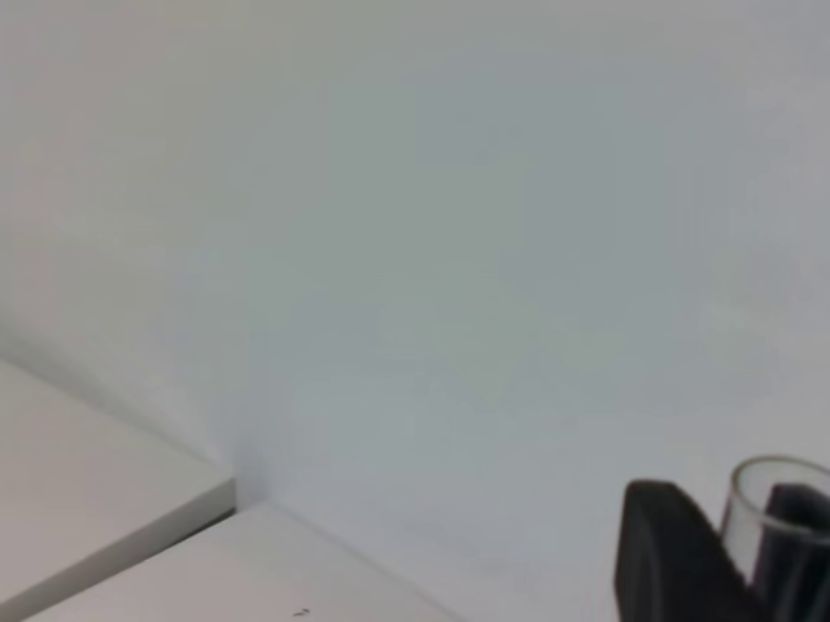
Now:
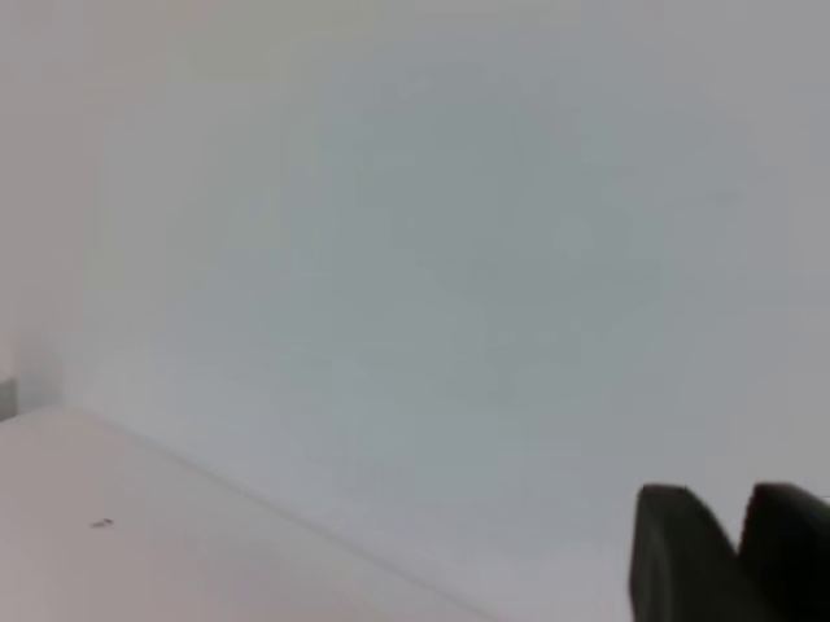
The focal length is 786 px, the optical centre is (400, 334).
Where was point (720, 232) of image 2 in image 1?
[748, 458]
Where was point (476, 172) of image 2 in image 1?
[565, 384]
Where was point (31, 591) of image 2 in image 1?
out of view
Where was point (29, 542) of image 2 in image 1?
out of view
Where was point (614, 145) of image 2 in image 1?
[663, 381]
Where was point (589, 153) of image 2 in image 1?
[646, 384]
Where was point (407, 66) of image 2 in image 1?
[509, 306]
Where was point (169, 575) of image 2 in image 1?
out of view
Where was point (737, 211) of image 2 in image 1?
[759, 445]
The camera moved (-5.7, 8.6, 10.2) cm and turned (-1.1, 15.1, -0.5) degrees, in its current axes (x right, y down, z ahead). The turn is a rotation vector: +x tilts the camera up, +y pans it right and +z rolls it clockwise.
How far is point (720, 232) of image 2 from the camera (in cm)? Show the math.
Same point in image 1: (748, 458)
Lens distortion: small
Without the rotation = (748, 458) rotated by (1.1, -15.1, 0.5) degrees = (520, 436)
Disparity in y = 436 - 232 = 204 px
Pixels from centre = 436 - 334 = 102 px
Depth = (focal length * move down - pixels from centre * move ahead) / disparity = (786 * 8.6 - 102 * 10.2) / 204 = (6759.6 - 1040.4) / 204 = 5719.2 / 204 = 28.0 cm
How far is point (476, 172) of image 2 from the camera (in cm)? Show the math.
Same point in image 1: (565, 384)
Lens distortion: small
Without the rotation = (565, 384) rotated by (1.1, -15.1, 0.5) degrees = (355, 368)
Disparity in y = 368 - 172 = 196 px
Pixels from centre = 368 - 334 = 34 px
Depth = (focal length * move down - pixels from centre * move ahead) / disparity = (786 * 8.6 - 34 * 10.2) / 196 = (6759.6 - 346.8) / 196 = 6412.8 / 196 = 32.7 cm
